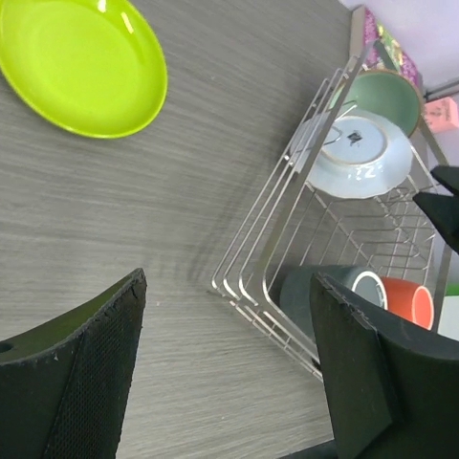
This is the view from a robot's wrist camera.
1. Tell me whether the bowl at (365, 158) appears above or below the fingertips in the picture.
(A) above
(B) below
(A) above
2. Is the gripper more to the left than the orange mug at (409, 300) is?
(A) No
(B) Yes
(B) Yes
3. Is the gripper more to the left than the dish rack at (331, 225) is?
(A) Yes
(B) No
(A) Yes
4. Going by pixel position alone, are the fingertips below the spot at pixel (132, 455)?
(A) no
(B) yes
(A) no
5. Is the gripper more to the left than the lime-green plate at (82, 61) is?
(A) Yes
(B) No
(B) No
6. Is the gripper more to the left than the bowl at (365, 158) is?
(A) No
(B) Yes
(B) Yes
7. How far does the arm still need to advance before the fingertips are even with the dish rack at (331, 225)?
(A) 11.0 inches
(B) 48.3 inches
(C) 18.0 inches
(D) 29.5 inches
(A) 11.0 inches
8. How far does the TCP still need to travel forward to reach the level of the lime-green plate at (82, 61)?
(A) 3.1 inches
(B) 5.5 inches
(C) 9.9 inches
(C) 9.9 inches
